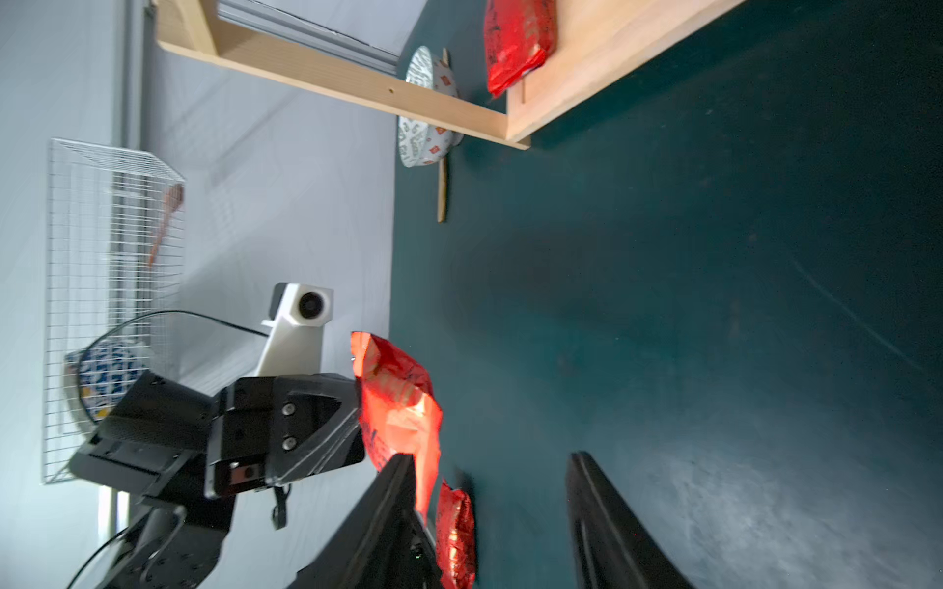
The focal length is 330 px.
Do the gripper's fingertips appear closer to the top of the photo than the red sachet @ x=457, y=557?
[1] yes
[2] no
1
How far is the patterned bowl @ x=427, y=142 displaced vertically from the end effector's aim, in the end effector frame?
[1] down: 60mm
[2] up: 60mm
2
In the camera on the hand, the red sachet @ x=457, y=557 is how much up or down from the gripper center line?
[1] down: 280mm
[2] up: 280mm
1
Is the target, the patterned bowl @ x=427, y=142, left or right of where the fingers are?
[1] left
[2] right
1
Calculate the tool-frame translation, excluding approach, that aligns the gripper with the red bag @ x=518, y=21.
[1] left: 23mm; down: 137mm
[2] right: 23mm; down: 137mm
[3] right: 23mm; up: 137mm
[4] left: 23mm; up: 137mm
3
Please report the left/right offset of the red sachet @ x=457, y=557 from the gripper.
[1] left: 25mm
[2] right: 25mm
1
